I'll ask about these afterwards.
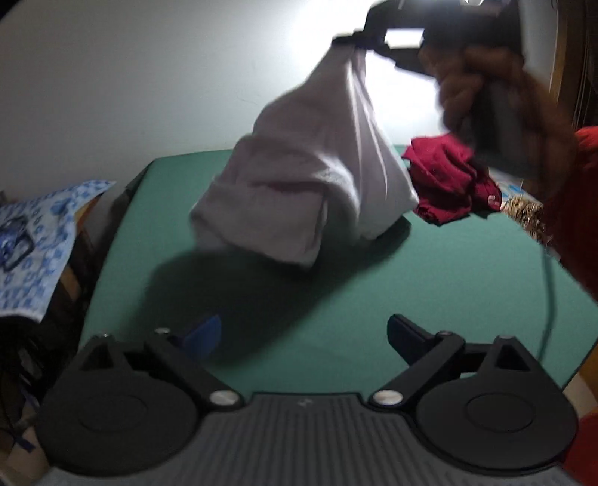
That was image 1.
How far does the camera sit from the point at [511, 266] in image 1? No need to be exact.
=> The depth is 391 millimeters.
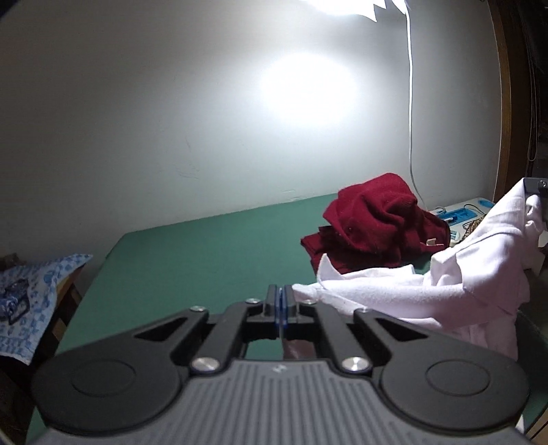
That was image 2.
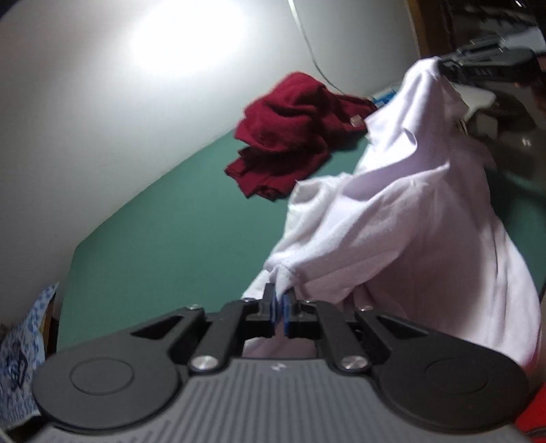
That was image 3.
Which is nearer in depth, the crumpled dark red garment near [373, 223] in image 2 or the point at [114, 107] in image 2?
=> The crumpled dark red garment near [373, 223] in image 2 is in front.
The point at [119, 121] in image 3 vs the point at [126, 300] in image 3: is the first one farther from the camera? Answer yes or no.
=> yes
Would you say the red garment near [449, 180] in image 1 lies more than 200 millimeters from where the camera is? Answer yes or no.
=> yes
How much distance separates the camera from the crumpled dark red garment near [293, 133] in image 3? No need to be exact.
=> Estimated at 389 millimeters.
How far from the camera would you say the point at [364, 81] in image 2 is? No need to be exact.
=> I'd say 697 millimeters.
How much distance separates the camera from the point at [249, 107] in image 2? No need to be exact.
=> Maybe 671 millimeters.
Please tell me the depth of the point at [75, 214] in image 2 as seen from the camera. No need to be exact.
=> It's 665 millimeters away.
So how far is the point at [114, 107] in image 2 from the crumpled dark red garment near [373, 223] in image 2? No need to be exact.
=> About 746 millimeters apart.
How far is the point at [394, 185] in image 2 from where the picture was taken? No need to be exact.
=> It's about 505 millimeters away.
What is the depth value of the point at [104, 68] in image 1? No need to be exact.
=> Looks like 457 millimeters.
